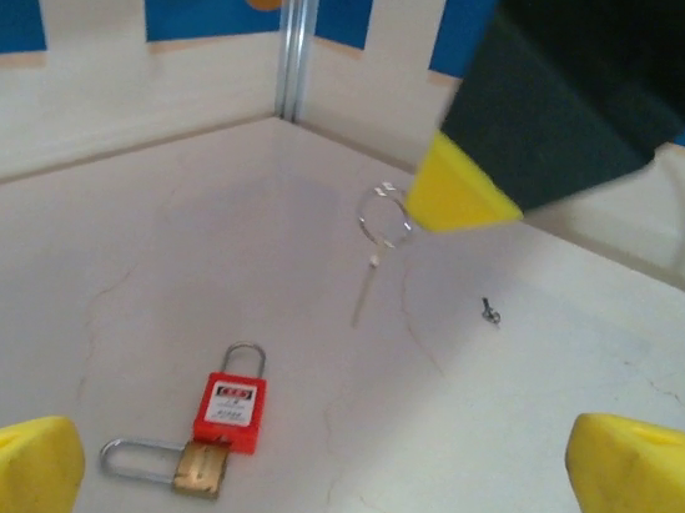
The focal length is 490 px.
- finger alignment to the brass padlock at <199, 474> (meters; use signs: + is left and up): 0.068, -0.156
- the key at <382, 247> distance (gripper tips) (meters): 0.435
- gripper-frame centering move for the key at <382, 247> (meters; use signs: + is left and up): -0.067, -0.143
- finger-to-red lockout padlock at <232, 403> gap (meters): 0.226
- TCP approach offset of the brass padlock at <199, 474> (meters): 0.125
